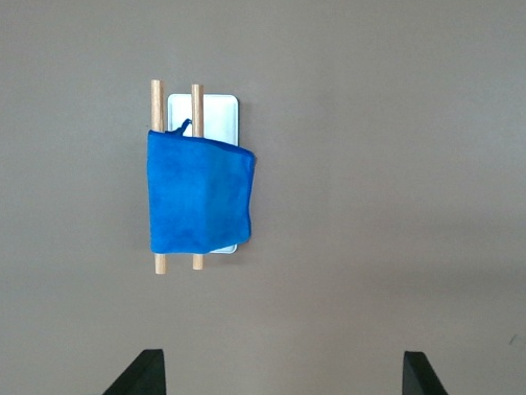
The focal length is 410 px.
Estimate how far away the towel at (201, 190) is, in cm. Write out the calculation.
Real size ~ 15.0 cm
Opposite edges: (201, 138), (201, 253)
Apparent size = 253 - 138 = 115 px
Distance = focal length * real size / apparent size = 410 * 15.0 / 115 = 53.5 cm
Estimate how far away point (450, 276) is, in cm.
63.6
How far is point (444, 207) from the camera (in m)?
0.62
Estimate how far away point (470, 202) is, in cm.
61.9
